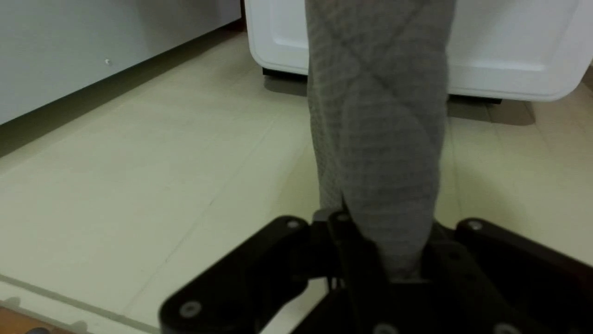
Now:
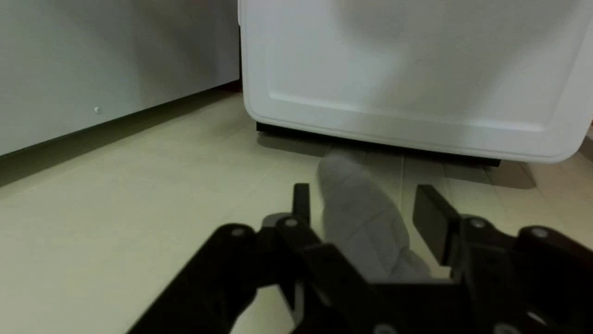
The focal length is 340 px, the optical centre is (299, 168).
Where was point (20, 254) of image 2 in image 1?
[65, 201]
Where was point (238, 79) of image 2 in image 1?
[240, 18]
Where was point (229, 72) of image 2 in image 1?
[231, 11]
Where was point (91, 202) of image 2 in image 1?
[117, 152]
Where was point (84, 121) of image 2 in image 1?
[97, 73]
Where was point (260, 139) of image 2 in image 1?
[267, 84]
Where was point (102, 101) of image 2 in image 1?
[111, 53]
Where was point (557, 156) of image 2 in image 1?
[555, 94]
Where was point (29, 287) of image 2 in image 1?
[80, 228]
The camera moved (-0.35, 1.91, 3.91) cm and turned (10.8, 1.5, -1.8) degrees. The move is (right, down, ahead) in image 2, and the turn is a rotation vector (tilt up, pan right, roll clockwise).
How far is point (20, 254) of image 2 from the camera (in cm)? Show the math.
Match in image 1: (65, 201)
Lens distortion: small
Corrected for the turn = (65, 201) rotated by (-10.8, -1.5, 1.8) degrees = (41, 261)
Shift in x = 41 - 20 = 21 px
Pixels from centre = 41 - 299 = -258 px
Depth = (focal length × move right - pixels from centre × move ahead) / shift = (340 × (-0.35) - (-258) × 3.91) / 21 = (-119 - (-1008.78)) / 21 = 889.78 / 21 = 42.4 cm
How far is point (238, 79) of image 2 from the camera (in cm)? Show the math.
Match in image 1: (240, 18)
Lens distortion: small
Corrected for the turn = (240, 18) rotated by (-10.8, -1.5, 1.8) degrees = (238, 87)
Shift in y = 87 - 79 = 8 px, too small to triangulate
Depth ≈ 123.7 cm
